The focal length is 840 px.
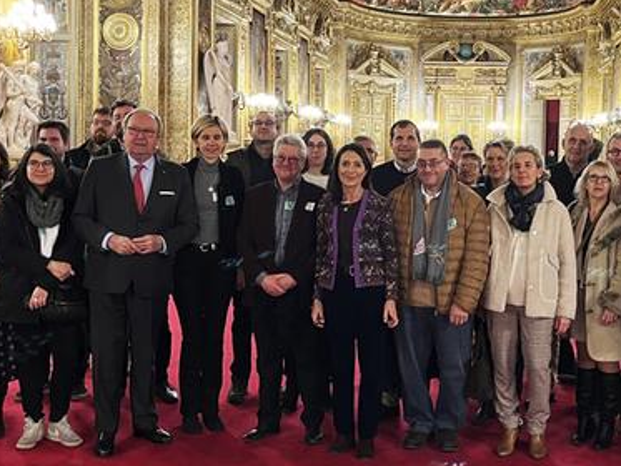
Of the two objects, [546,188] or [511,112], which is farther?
[511,112]

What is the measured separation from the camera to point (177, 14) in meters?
14.1

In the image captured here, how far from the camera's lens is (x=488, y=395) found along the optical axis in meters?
5.32

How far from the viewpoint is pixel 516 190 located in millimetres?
4646

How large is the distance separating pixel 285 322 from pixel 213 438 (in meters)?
0.83

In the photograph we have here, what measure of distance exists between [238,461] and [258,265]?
42.3 inches

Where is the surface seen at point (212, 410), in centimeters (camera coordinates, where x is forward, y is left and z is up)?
(530, 58, -107)

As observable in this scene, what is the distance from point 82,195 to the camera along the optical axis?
188 inches

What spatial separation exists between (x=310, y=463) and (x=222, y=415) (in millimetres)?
1087

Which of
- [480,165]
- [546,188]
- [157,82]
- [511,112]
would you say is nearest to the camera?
[546,188]

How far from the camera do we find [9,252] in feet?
15.5

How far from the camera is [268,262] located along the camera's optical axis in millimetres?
4893

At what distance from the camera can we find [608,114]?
2369cm

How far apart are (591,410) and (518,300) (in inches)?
35.0

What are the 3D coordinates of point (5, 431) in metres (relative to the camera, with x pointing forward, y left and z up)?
(5.28, 1.76, -1.15)

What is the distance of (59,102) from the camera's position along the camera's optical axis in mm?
13959

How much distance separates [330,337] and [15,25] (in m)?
8.26

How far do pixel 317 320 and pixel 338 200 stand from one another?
68cm

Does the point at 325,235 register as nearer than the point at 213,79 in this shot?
Yes

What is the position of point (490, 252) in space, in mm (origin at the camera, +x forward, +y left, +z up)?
(4694, -1024, -110)

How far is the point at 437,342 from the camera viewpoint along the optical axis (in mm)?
4835

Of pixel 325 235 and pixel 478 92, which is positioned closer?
pixel 325 235

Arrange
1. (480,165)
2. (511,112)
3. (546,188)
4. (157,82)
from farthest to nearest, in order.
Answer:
1. (511,112)
2. (157,82)
3. (480,165)
4. (546,188)
